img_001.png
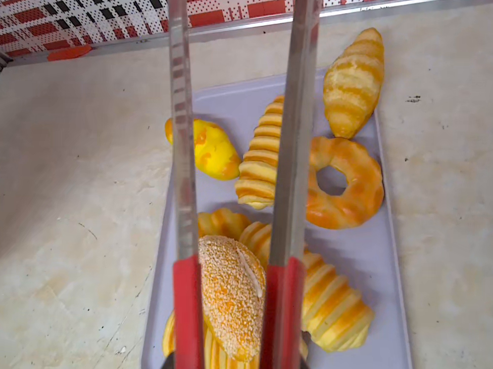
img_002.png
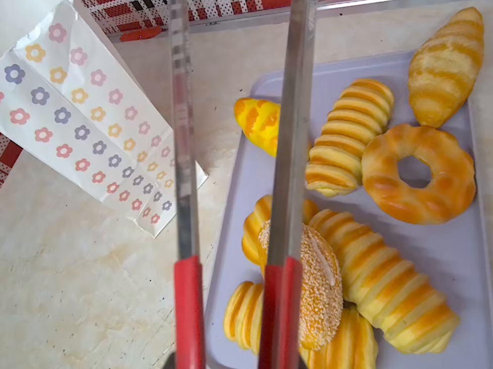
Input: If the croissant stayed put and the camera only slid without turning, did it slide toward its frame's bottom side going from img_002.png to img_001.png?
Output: yes
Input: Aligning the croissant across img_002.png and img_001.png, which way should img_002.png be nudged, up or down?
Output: up
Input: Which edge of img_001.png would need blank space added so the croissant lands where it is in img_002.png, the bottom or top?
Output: top
